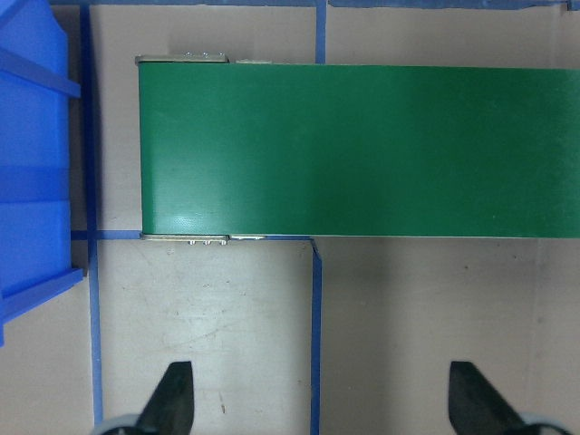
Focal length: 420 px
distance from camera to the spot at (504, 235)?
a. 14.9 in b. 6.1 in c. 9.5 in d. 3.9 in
a
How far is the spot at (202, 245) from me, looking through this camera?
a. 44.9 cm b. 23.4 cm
a
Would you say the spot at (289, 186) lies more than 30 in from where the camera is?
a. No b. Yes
a
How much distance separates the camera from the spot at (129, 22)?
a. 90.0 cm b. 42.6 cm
b
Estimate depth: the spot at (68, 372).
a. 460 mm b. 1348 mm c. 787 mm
a
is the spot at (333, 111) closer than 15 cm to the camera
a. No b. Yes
a
